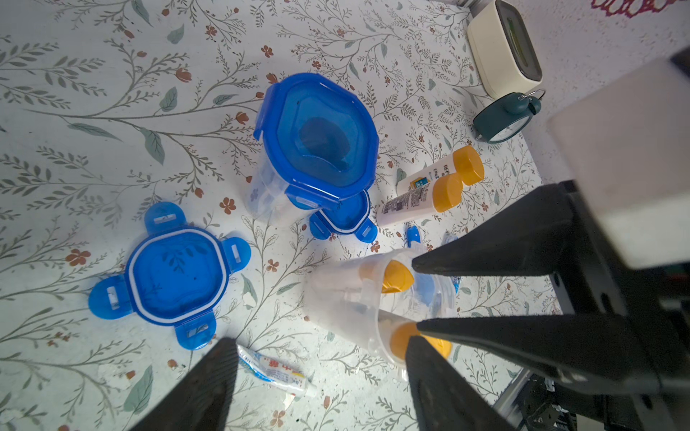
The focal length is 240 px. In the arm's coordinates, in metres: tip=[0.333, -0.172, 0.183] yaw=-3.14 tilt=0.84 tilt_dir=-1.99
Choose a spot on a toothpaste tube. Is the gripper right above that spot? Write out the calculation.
Toothpaste tube: pixel (267, 369)
Spot straight below the gripper: (258, 311)
Offset right in the picture ≈ 0.010 m
Offset up in the picture ≈ -0.049 m
Picture right, in the arm's axes = (cos(yaw), sin(yaw)) = (cos(-3.14), sin(-3.14)) = (-1.000, -0.002)
Picture up, in the arm's axes = (-sin(yaw), cos(yaw)) = (0.002, -1.000)
Move = offset right × picture right + offset up × picture up = 0.010 × (-1.000, -0.002) + (-0.049) × (0.002, -1.000) = (-0.010, 0.049) m
Target = tip + move = (0.333, -0.172) + (-0.010, 0.049) = (0.323, -0.123) m
Length of the move = √((-0.010)² + 0.049²) = 0.050 m
Lined up (within 0.02 m)? 0.050 ≥ 0.02, so no
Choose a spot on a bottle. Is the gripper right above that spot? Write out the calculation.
Bottle: pixel (437, 196)
Spot straight below the gripper: (258, 311)
Offset right in the picture ≈ 0.157 m
Offset up in the picture ≈ 0.107 m
Picture right, in the arm's axes = (cos(yaw), sin(yaw)) = (cos(-3.14), sin(-3.14)) = (-1.000, -0.002)
Picture up, in the arm's axes = (-sin(yaw), cos(yaw)) = (0.002, -1.000)
Move = offset right × picture right + offset up × picture up = 0.157 × (-1.000, -0.002) + 0.107 × (0.002, -1.000) = (-0.157, -0.107) m
Target = tip + move = (0.333, -0.172) + (-0.157, -0.107) = (0.176, -0.279) m
Length of the move = √((-0.157)² + (-0.107)²) = 0.190 m
Lined up (within 0.02 m)? 0.190 ≥ 0.02, so no
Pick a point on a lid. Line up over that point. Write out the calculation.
Lid: pixel (314, 123)
Spot straight below the gripper: (258, 311)
Offset right in the picture ≈ 0.009 m
Offset up in the picture ≈ 0.128 m
Picture right, in the arm's axes = (cos(yaw), sin(yaw)) = (cos(-3.14), sin(-3.14)) = (-1.000, -0.002)
Picture up, in the arm's axes = (-sin(yaw), cos(yaw)) = (0.002, -1.000)
Move = offset right × picture right + offset up × picture up = 0.009 × (-1.000, -0.002) + 0.128 × (0.002, -1.000) = (-0.009, -0.128) m
Target = tip + move = (0.333, -0.172) + (-0.009, -0.128) = (0.324, -0.300) m
Length of the move = √((-0.009)² + (-0.128)²) = 0.128 m
Lined up already (within 0.02 m)? 0.128 ≥ 0.02, so no
